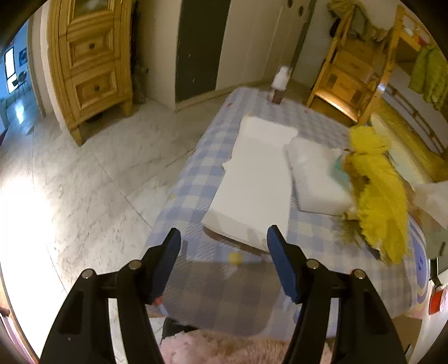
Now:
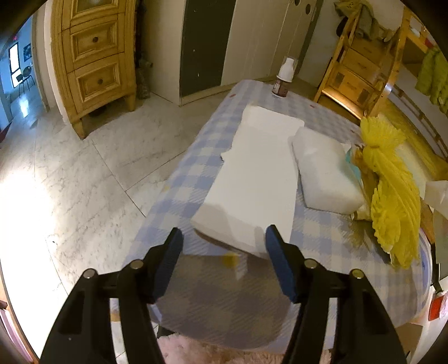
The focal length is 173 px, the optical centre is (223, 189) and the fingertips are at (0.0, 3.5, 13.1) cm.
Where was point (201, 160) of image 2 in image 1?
[204, 170]
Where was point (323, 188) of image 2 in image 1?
[314, 193]
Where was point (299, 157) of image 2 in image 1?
[293, 165]
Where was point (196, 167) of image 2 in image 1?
[200, 177]
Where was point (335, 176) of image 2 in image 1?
[325, 181]
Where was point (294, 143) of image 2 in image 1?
[289, 152]
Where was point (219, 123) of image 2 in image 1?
[218, 133]
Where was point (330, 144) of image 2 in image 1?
[321, 152]
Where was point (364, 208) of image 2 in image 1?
[354, 209]
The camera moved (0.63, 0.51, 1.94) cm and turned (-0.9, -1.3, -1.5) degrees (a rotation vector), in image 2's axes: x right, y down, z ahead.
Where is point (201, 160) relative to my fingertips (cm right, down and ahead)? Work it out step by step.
Match in image 1: (204, 170)
Lens distortion: small
Without the rotation = (204, 170) rotated by (0.9, 1.3, 1.5) degrees = (208, 167)
Shift in x = 208 - 201 = 7 px, too small to triangulate
Depth by eye ≈ 17.8 cm
Right of the camera = (x - centre x) · depth / focal length = (201 - 223) · 17.8 / 173 = -2.3 cm
Down from the camera = (y - centre y) · depth / focal length = (160 - 189) · 17.8 / 173 = -3.0 cm
From the fingertips = (right, down, depth) - fingertips = (-2.3, -3.0, 17.8) - (0.0, 3.5, 13.1) = (-2.3, -6.5, 4.7) cm
Between the fingers? no
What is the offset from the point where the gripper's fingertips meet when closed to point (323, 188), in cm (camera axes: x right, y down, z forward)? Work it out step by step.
Match in image 1: (314, 193)
Lens distortion: too large to triangulate
Depth by eye ≈ 14.3 cm
Right of the camera ≈ 9.4 cm
Down from the camera ≈ -0.1 cm
From the fingertips = (right, down, depth) - fingertips = (9.4, -0.1, 14.3) - (0.0, 3.5, 13.1) = (9.4, -3.6, 1.2) cm
Between the fingers? no
